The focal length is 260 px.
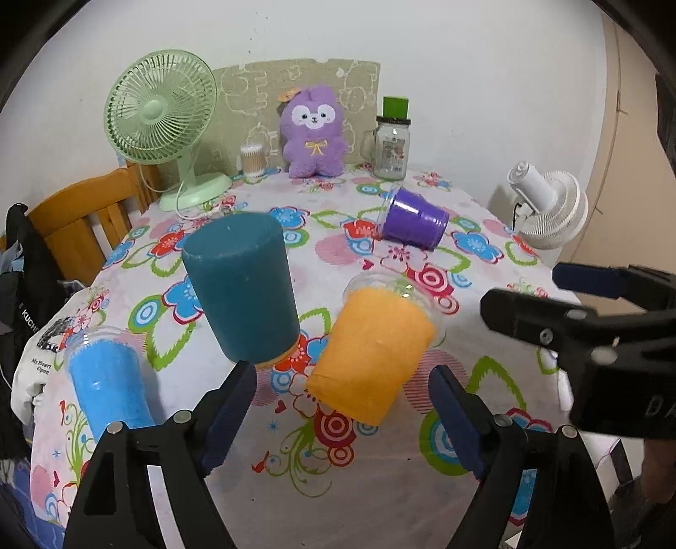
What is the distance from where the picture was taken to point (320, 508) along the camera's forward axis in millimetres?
117

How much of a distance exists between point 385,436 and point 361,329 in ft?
0.26

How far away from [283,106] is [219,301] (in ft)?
1.78

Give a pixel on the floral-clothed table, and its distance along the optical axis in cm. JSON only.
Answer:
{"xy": [380, 498], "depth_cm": 12.2}

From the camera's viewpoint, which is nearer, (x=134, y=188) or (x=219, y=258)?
(x=219, y=258)

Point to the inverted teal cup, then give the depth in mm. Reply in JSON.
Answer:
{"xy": [243, 287], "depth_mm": 135}

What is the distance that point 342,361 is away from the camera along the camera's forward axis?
14.1 cm

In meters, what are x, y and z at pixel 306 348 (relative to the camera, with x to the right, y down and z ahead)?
(-0.028, 0.044, 0.207)

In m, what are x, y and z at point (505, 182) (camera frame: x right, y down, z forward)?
(0.566, -0.384, 0.698)

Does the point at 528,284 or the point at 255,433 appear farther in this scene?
the point at 528,284

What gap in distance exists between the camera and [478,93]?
0.49 meters

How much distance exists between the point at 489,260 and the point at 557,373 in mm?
177

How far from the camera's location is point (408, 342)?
0.473 ft

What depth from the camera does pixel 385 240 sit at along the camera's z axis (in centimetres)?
32.7

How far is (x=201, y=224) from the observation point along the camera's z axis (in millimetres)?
365

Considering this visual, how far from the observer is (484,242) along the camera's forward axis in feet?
1.11

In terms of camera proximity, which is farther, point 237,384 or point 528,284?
point 528,284

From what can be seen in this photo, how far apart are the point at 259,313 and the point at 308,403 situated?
0.07 meters

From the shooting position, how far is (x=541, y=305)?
0.235 feet
